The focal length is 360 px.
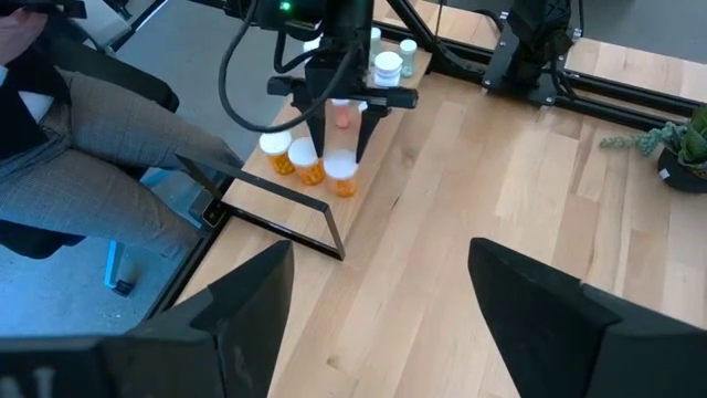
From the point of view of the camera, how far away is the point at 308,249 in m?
0.55

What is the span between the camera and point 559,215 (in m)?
0.54

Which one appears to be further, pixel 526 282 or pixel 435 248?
pixel 435 248

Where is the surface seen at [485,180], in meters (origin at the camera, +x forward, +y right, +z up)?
(0.579, 0.214, 0.026)

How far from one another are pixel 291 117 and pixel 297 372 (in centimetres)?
38.9

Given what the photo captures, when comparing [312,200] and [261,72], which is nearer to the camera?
[312,200]

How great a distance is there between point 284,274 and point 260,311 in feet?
0.05

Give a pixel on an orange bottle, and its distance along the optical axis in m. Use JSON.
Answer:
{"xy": [343, 177], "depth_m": 0.472}

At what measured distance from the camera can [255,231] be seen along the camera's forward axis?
56.6cm

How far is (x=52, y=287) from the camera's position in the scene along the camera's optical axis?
55.15 inches

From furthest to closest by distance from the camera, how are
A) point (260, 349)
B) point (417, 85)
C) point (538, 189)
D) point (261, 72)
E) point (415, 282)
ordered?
point (261, 72) → point (417, 85) → point (538, 189) → point (415, 282) → point (260, 349)

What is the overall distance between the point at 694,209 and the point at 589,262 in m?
0.19

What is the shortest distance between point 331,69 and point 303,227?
0.23m

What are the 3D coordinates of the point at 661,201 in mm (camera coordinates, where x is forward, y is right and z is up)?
(541, 471, -8)

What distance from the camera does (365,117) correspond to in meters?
0.43

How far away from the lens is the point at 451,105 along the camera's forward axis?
0.65 m

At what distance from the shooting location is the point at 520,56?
0.60 meters

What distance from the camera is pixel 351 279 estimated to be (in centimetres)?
52.0
